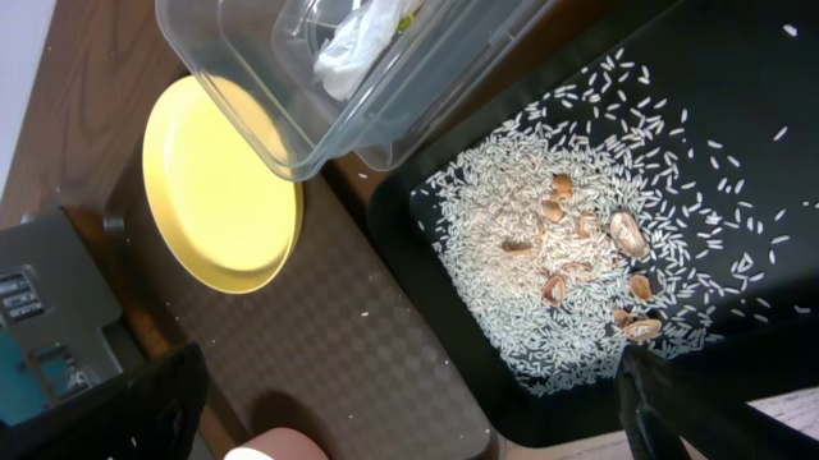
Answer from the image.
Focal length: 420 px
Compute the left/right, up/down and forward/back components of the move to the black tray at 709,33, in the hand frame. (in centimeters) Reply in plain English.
The move is 14.3 centimeters to the right, 7.4 centimeters up and 14.4 centimeters forward.

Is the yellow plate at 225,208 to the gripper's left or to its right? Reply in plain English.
Left, no doubt.

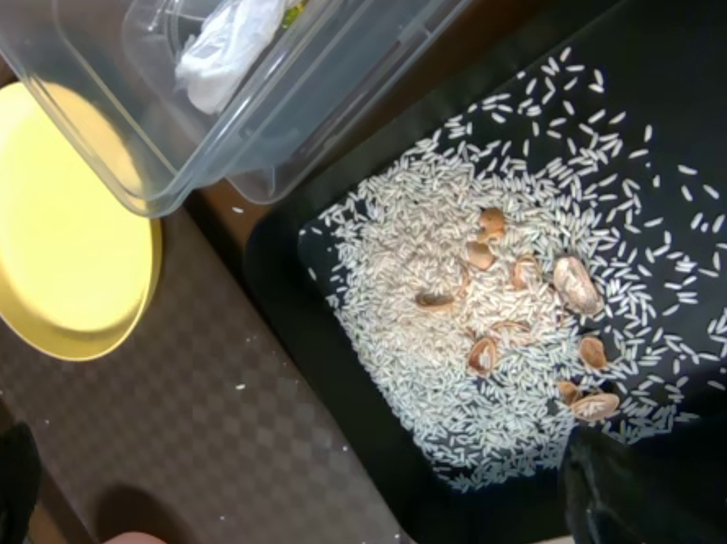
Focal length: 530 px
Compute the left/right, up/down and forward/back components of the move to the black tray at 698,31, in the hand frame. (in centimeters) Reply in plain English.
The move is 14.8 centimeters to the right, 7.3 centimeters up and 14.2 centimeters forward.

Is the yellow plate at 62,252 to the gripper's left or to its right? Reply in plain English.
Left, no doubt.

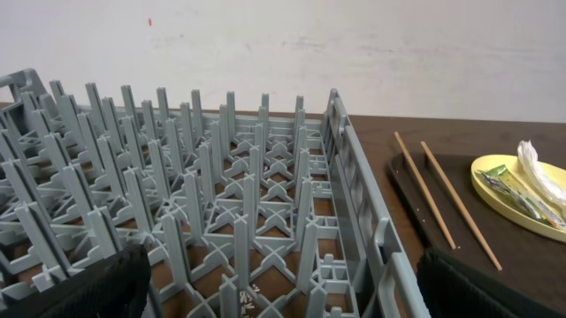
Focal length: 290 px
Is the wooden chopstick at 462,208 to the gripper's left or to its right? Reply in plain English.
Right, no doubt.

